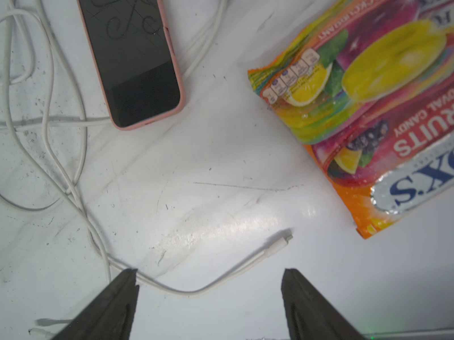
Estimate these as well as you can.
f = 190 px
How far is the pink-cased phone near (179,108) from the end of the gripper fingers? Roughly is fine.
13cm
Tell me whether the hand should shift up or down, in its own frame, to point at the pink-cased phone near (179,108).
up
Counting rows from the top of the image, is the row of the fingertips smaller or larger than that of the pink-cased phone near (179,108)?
larger
